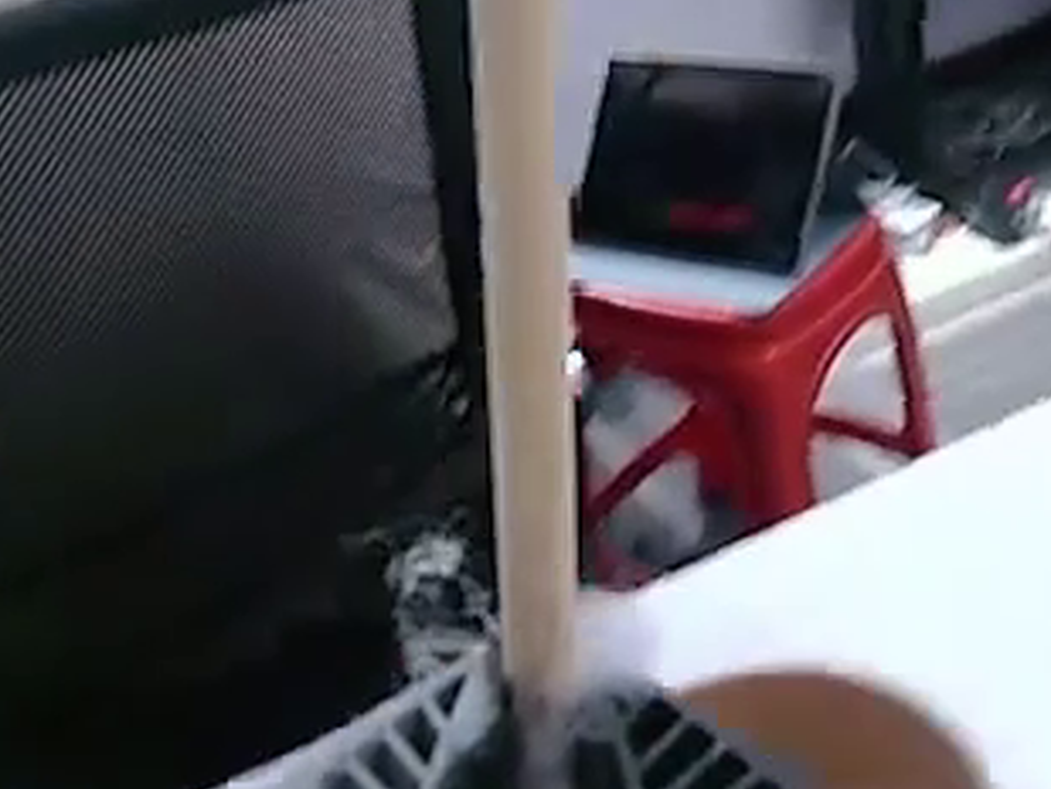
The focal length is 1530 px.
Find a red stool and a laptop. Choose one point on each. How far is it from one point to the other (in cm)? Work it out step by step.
Red stool: pixel (749, 365), depth ~ 130.3 cm
Laptop: pixel (712, 154), depth ~ 136.9 cm
Gap across the image ~ 19.2 cm
Depth gap = 136.9 - 130.3 = 6.6 cm
Straight-line distance = sqrt(gap across the image**2 + depth gap**2) = sqrt(19.2**2 + 6.6**2) = 20.3 cm
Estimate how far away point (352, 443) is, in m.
0.833
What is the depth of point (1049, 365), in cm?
190.9
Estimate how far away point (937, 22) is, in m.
2.370
